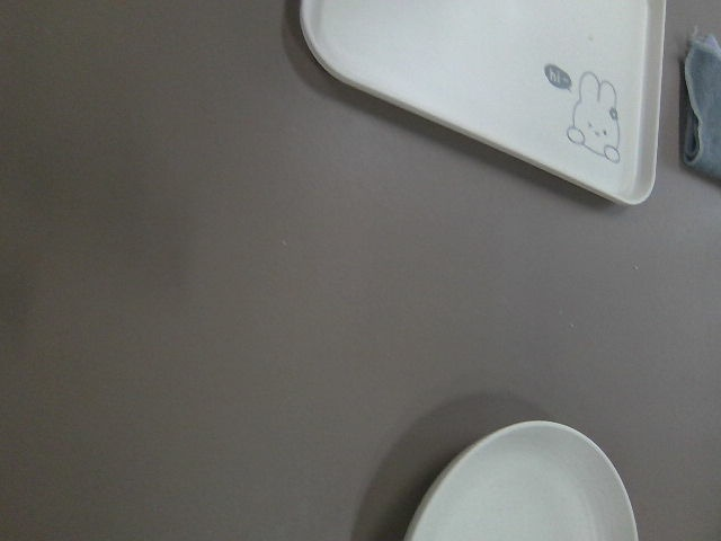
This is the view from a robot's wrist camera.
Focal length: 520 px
In this image, the depth of point (608,69) is roughly 0.423 meters.
Between point (521,291) and point (321,333), the one that comes first in depth is point (321,333).
Relative to the camera, point (718,30) sits at a depth of 0.509 meters.
From the viewpoint of this photo, point (597,390) is 0.391 meters away.
Point (320,443) sits 0.287 meters from the camera.
Point (29,120) sits 0.233 meters from the camera.
